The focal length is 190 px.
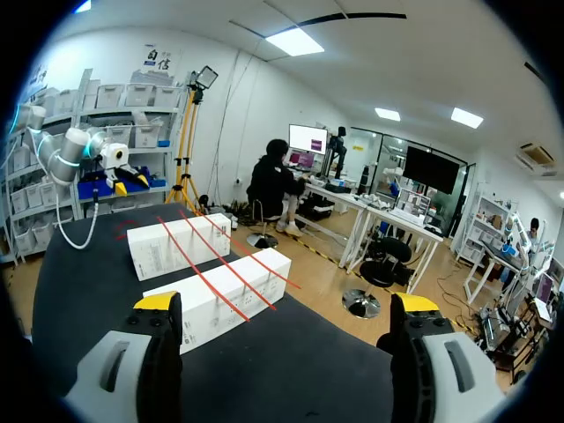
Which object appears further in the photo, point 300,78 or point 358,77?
point 300,78

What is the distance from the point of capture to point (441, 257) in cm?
261.3

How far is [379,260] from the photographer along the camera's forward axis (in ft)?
7.203

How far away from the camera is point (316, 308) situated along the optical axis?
133.9 centimetres

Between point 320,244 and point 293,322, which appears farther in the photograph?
point 320,244

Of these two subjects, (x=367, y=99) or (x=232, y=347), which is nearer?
(x=232, y=347)

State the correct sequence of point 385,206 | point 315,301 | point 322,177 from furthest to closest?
point 322,177 → point 385,206 → point 315,301

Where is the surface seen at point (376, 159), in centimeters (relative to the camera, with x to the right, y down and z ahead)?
(282.6, -177.5, 517.5)

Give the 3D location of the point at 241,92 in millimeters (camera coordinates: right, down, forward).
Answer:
(-717, -1931, 2382)

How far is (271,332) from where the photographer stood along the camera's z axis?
30.7cm

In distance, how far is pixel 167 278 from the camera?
0.367 m

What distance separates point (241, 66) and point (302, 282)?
10.195 feet

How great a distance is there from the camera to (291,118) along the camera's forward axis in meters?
3.448

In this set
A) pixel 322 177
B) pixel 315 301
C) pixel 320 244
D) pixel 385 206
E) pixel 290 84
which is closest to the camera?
pixel 315 301

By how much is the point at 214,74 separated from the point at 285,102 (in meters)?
2.042

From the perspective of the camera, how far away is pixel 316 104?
3.866 metres

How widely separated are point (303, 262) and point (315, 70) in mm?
3142

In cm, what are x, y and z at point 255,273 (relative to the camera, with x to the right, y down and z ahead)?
(-5.5, 10.2, 31.1)

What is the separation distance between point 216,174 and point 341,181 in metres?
1.849

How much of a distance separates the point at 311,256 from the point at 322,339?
1.814m

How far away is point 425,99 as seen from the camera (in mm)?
2001

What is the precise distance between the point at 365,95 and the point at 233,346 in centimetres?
427.0

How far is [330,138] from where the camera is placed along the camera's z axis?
9.984 feet
